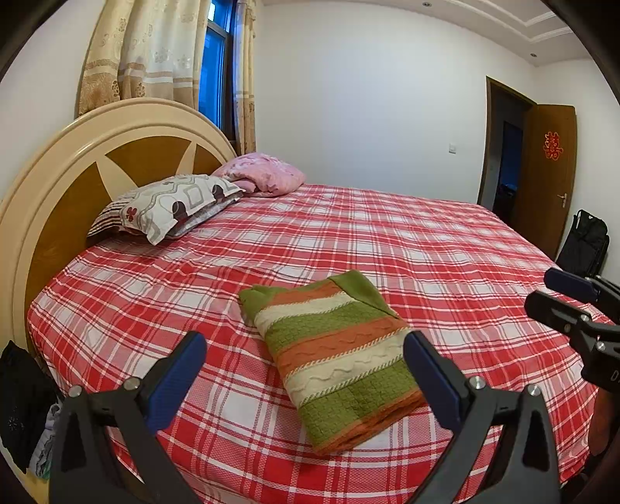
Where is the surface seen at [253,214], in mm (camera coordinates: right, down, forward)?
(-187, -183, 860)

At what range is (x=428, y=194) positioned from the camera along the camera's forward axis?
2.11 m

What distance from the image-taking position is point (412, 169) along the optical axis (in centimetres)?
203.3

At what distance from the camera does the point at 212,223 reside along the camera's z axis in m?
0.78

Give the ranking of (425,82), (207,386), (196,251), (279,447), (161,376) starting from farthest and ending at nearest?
1. (425,82)
2. (196,251)
3. (207,386)
4. (279,447)
5. (161,376)

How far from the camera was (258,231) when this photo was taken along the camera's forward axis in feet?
2.35

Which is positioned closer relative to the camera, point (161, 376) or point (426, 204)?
point (161, 376)

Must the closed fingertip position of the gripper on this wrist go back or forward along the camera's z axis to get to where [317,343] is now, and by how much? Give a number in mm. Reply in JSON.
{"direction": "forward", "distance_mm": 145}

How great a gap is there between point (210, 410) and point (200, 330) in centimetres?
13.9

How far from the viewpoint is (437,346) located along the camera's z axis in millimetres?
324

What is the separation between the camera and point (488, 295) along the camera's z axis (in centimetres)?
44.8

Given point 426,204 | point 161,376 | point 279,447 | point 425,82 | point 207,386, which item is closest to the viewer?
point 161,376

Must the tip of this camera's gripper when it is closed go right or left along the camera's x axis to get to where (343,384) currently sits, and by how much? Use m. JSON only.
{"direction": "right", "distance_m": 0.044}

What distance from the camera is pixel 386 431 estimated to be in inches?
8.50

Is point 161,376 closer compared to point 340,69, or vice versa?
point 161,376

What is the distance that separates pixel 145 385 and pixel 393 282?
0.50m

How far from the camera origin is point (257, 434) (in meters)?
0.22

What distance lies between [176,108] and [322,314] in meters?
1.16

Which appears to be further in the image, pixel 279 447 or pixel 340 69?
pixel 340 69

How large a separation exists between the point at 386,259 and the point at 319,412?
466 mm

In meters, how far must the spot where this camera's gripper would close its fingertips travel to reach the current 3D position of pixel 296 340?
0.16

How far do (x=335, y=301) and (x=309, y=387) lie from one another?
0.545ft

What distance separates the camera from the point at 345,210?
0.96 meters

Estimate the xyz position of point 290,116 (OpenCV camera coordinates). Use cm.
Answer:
(-11.8, -132.5, 183.9)

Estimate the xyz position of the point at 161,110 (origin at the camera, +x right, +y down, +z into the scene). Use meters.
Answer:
(-0.634, -0.689, 0.754)

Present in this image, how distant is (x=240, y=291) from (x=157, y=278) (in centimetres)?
21.8

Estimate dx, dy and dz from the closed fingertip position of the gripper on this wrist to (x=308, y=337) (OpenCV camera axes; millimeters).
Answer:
(7, 56, 153)
